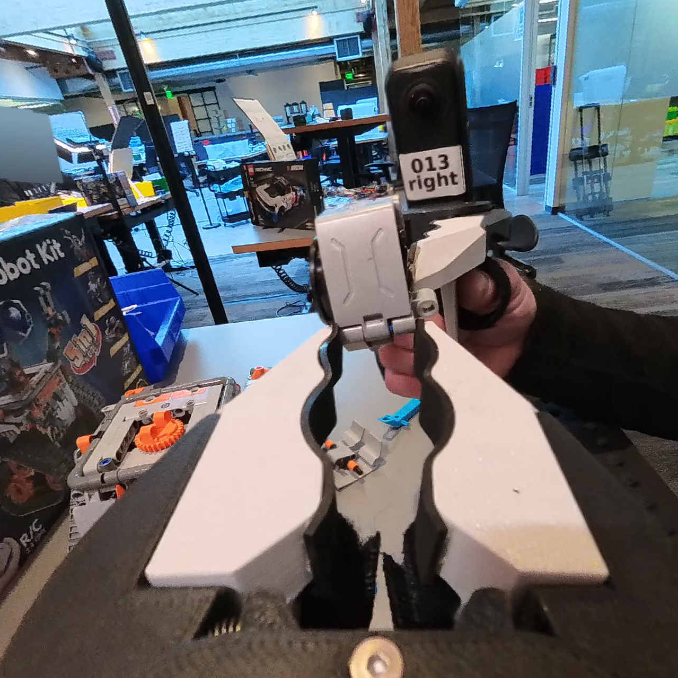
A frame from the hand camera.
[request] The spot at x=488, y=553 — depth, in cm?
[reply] 6.1
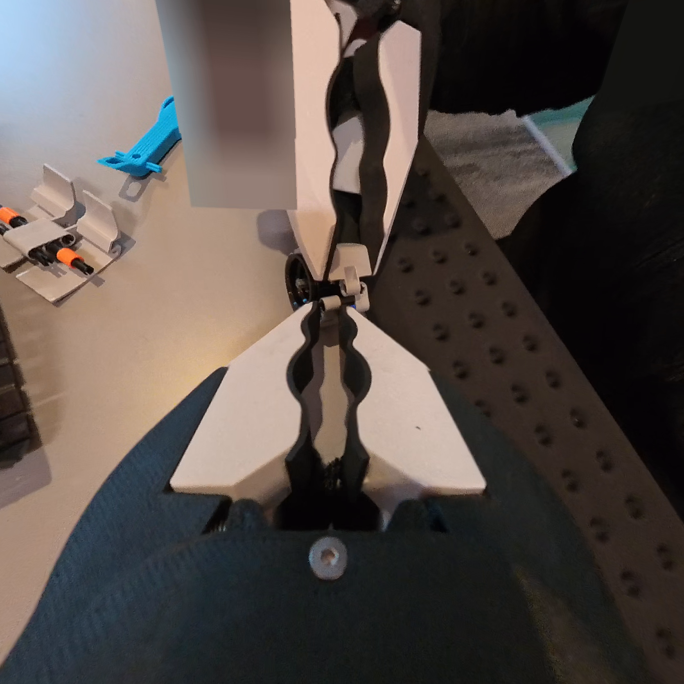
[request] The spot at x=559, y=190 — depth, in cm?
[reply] 23.3
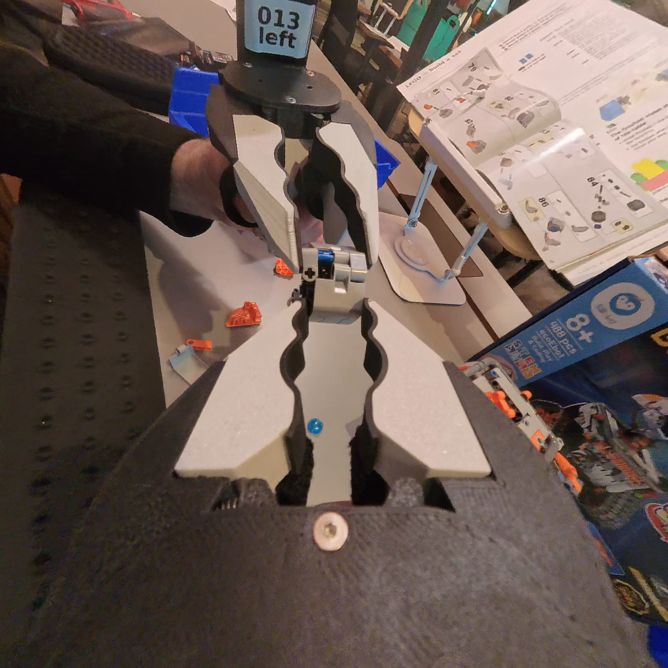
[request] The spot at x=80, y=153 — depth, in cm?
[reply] 26.1
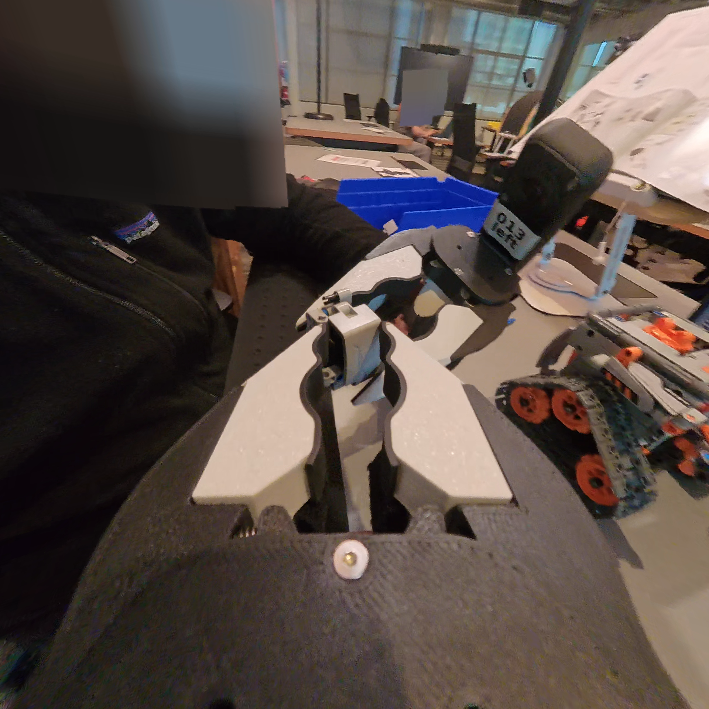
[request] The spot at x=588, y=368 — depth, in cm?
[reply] 24.6
